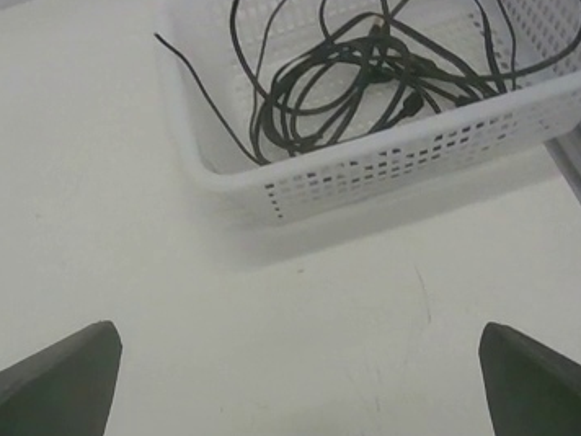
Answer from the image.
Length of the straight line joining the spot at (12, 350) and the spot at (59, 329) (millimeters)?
42
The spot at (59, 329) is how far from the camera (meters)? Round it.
0.52
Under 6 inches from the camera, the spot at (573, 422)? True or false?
True
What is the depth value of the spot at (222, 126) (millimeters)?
562
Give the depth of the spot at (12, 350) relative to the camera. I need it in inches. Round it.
20
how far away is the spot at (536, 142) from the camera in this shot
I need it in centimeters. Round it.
53
